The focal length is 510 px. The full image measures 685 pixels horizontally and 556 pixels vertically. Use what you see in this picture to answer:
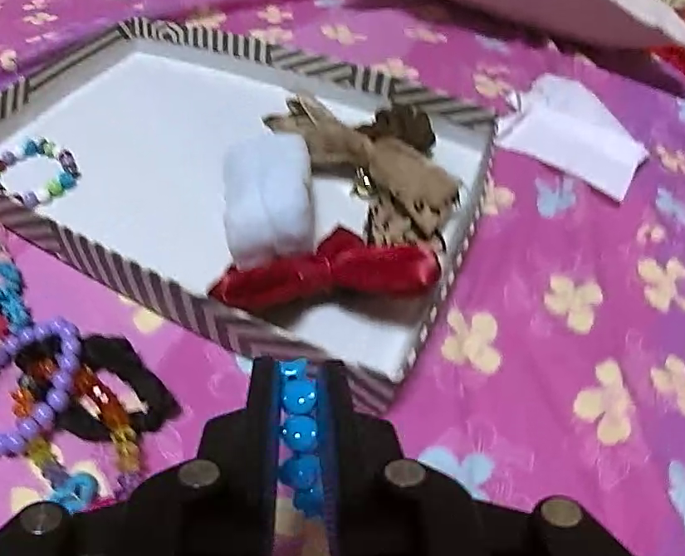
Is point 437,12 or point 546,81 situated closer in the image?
point 546,81

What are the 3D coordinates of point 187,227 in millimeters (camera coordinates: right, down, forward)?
(-87, -28, 277)

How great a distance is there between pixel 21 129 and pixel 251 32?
0.245 m

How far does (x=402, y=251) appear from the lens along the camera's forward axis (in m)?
0.241

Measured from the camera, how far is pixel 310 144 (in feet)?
0.964

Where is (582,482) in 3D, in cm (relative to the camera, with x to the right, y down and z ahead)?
(11.2, 9.4, 20.2)

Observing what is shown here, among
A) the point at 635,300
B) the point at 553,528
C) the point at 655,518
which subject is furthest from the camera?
the point at 635,300

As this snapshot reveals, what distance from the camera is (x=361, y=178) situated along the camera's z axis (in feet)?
0.995

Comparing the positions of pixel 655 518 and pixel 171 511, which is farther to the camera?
pixel 655 518

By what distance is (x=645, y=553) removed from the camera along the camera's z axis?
0.578 ft

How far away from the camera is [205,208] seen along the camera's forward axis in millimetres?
288

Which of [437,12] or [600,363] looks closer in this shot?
[600,363]

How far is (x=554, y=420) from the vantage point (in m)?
0.223

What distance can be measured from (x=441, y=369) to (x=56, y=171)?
268mm

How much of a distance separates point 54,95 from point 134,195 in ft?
0.497

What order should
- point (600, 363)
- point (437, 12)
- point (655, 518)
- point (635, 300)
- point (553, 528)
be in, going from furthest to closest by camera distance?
point (437, 12)
point (635, 300)
point (600, 363)
point (655, 518)
point (553, 528)

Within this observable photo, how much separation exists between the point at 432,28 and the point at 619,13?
215 mm

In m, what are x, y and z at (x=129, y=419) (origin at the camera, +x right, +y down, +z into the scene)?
(-0.086, 0.060, 0.190)

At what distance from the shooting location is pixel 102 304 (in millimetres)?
238

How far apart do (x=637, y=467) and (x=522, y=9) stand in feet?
1.592

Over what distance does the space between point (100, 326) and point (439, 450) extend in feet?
0.556

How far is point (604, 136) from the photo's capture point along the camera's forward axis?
357mm

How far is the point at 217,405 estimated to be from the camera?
21.4 cm
